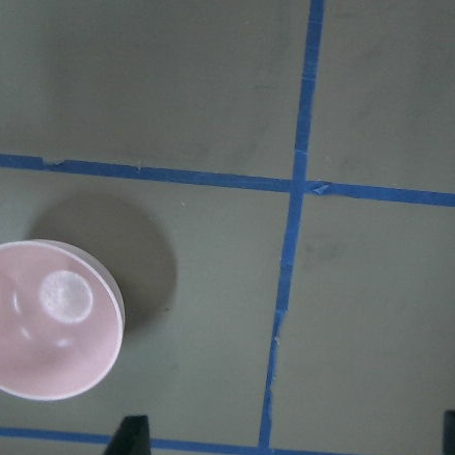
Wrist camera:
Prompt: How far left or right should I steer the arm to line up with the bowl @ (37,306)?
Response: Left by 7.5 inches

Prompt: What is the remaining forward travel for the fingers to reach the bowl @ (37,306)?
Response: Approx. 8.8 inches

